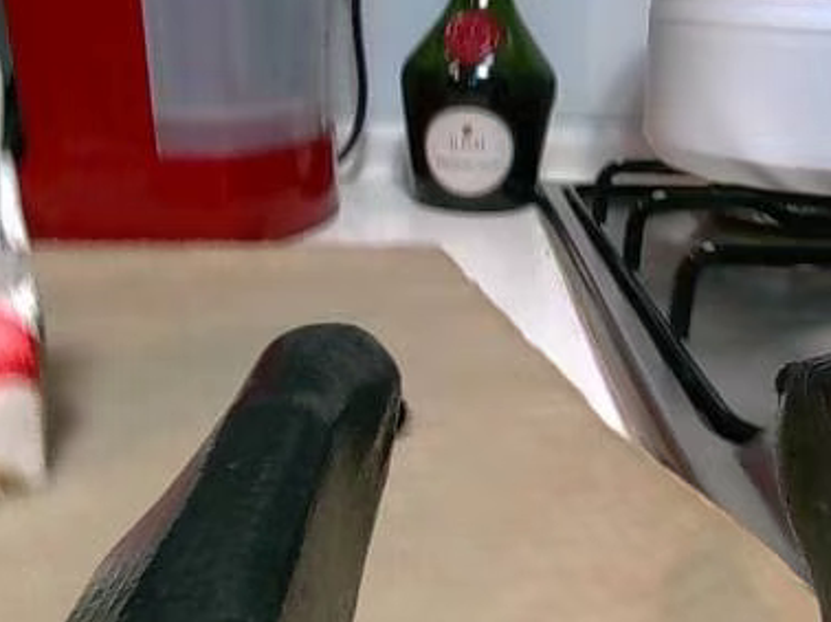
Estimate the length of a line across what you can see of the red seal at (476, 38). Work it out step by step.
True span ≈ 3.6 cm
Opposite edges: (445, 38), (502, 38)
Span in pixels = 502 - 445 = 57 px
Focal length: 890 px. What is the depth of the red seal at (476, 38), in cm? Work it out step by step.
Depth = focal length · true span / span in pixels = 890 · 3.6 / 57 = 56.2 cm
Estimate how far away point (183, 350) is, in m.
0.332
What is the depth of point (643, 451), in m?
0.271
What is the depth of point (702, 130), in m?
0.471
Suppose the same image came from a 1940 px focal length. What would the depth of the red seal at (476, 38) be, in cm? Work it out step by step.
Depth = focal length · true span / span in pixels = 1940 · 3.6 / 57 = 122.5 cm
